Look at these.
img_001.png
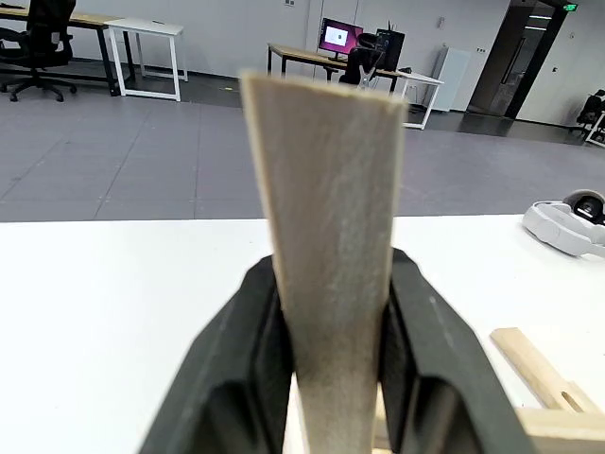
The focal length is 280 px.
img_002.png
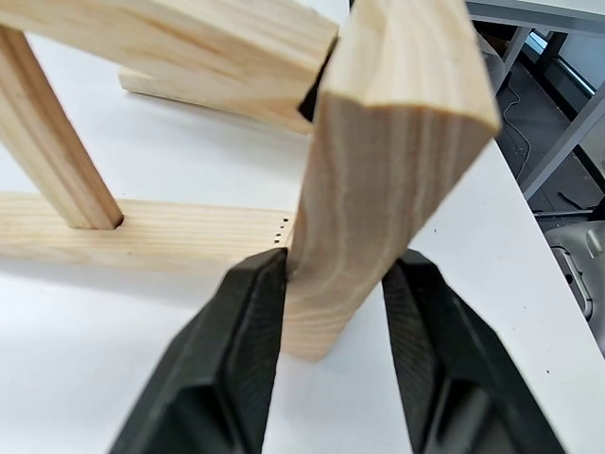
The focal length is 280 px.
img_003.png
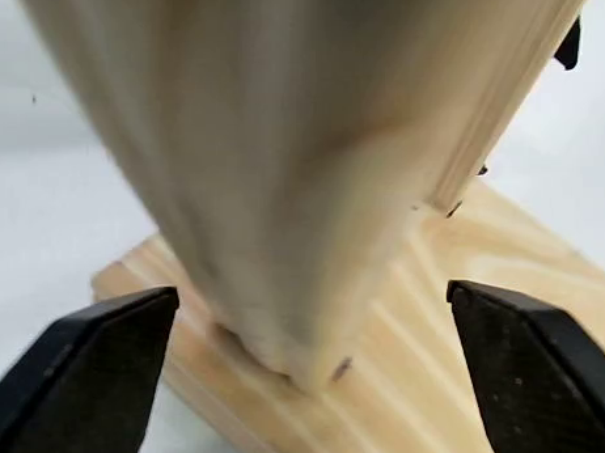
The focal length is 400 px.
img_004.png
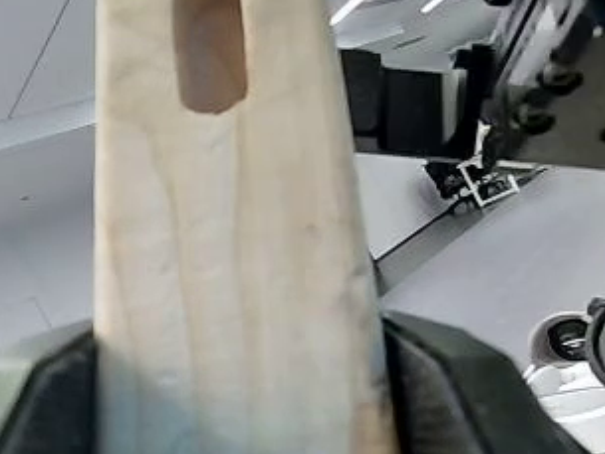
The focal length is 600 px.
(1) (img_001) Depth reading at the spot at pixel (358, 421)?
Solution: 8.2 cm
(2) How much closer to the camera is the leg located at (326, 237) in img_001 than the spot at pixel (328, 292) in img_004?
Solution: 2.7 cm
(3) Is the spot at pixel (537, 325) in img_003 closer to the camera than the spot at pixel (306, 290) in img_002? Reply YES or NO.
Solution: YES
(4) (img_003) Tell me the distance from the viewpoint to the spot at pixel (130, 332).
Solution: 7.9 cm
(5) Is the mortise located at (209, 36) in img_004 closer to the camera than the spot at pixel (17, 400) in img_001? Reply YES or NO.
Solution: YES
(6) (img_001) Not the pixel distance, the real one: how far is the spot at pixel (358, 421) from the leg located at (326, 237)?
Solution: 5.9 cm
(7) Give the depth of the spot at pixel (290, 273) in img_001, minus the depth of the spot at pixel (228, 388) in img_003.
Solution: -6.7 cm
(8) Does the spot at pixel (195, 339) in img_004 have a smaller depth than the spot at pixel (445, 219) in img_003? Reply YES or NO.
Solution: YES
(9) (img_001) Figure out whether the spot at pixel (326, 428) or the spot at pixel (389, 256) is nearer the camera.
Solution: The spot at pixel (389, 256)
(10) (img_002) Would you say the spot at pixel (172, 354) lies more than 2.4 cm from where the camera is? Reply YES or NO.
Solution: YES
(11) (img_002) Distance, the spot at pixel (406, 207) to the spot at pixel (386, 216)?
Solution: 0.4 cm
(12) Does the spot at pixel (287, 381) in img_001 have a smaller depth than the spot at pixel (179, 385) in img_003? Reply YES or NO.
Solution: YES
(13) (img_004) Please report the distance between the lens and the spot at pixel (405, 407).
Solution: 7.9 cm
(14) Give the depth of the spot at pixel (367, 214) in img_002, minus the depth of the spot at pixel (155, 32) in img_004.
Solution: -3.4 cm
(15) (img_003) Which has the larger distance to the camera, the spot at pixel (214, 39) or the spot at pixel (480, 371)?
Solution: The spot at pixel (480, 371)
